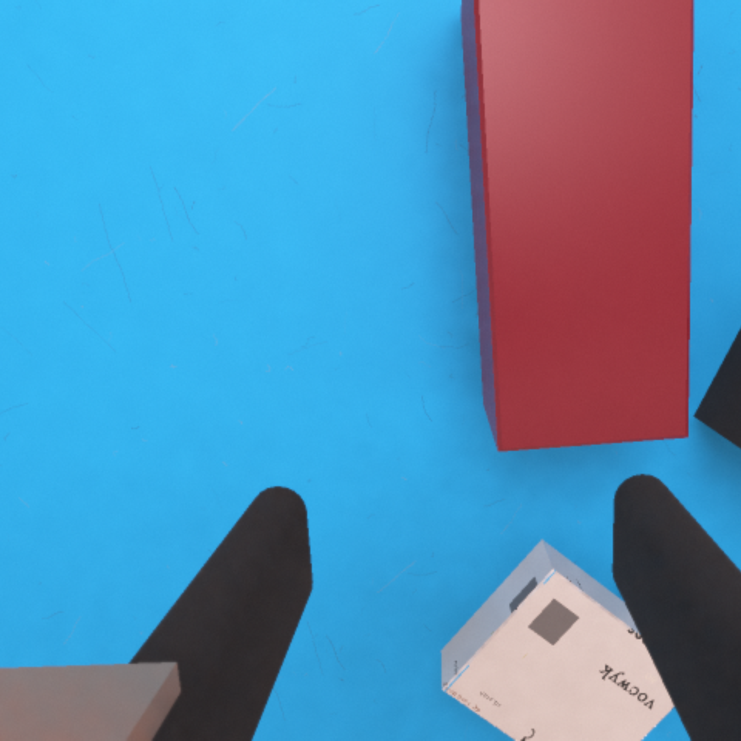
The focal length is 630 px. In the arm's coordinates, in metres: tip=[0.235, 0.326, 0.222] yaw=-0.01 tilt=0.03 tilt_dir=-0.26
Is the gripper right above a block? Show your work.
Block: at (581, 216)
Going straight down, the gripper lands at: (444, 361)
Gap right in the image ≈ 0.039 m
Gap up in the image ≈ 0.051 m
Image right, in the arm's axes = (cos(yaw), sin(yaw)) = (cos(-0.01), sin(-0.01)) = (1.000, -0.010)
Image up, in the arm's axes = (-sin(yaw), cos(yaw)) = (0.010, 1.000)
Move = gap right × image right + gap up × image up = 0.039 × (1.000, -0.010) + 0.051 × (0.010, 1.000) = (0.040, 0.051) m
Goal = tip + move = (0.235, 0.326) + (0.040, 0.051) = (0.275, 0.377) m
Distance to move = √(0.040² + 0.051²) = 0.065 m
Lined up (within 0.02 m)? 0.065 ≥ 0.02, so no
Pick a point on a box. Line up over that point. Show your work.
Box: at (554, 658)
Going straight down, the gripper lands at: (444, 361)
Gap right in the image ≈ 0.037 m
Gap up in the image ≈ -0.114 m
Image right, in the arm's axes = (cos(yaw), sin(yaw)) = (cos(-0.01), sin(-0.01)) = (1.000, -0.010)
Image up, in the arm's axes = (-sin(yaw), cos(yaw)) = (0.010, 1.000)
Move = gap right × image right + gap up × image up = 0.037 × (1.000, -0.010) + (-0.114) × (0.010, 1.000) = (0.036, -0.114) m
Goal = tip + move = (0.235, 0.326) + (0.036, -0.114) = (0.271, 0.212) m
Distance to move = √(0.036² + (-0.114)²) = 0.120 m
Lined up to begin with (within 0.02 m)? 0.120 ≥ 0.02, so no
